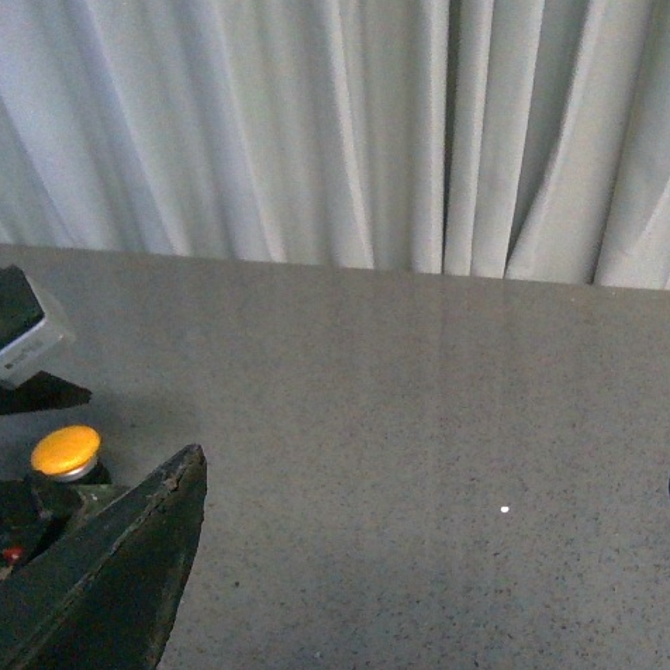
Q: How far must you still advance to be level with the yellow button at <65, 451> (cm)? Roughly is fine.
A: 18
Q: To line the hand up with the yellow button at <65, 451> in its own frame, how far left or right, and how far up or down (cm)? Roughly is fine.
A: left by 21 / down by 16
